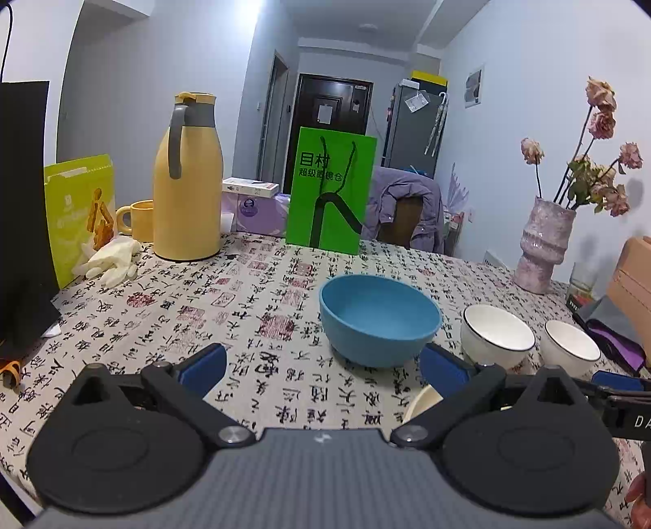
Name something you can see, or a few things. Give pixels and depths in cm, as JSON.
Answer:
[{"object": "blue bowl", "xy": [379, 320], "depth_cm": 42.3}, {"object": "plate", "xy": [423, 401], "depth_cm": 26.4}, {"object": "snack box", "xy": [79, 212], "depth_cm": 40.1}, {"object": "yellow thermos", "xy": [187, 183], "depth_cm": 49.1}, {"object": "green paper bag", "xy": [330, 191], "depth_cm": 67.6}, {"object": "yellow mug", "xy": [136, 220], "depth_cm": 58.8}]

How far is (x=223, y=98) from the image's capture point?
2516 millimetres

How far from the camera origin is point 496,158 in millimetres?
1654

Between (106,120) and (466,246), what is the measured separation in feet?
13.047

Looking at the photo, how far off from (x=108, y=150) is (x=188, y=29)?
1.668 m

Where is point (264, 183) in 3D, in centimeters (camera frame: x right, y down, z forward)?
(-15.1, -21.9, 73.4)

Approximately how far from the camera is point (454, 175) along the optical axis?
244.4 centimetres

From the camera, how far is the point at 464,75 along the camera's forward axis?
2.223 m

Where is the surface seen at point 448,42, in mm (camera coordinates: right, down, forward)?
(1492, -2737, 2656)

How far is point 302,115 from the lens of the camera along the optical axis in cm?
464.2

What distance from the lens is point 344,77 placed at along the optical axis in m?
4.301

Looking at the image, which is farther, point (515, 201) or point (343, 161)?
point (515, 201)

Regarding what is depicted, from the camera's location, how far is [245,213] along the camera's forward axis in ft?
2.399

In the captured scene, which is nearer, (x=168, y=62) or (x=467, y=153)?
(x=467, y=153)

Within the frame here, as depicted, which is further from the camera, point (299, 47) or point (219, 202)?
point (299, 47)

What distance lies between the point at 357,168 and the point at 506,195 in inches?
52.53

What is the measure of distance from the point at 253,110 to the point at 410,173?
238.5 centimetres

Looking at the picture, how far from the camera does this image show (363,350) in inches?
12.29
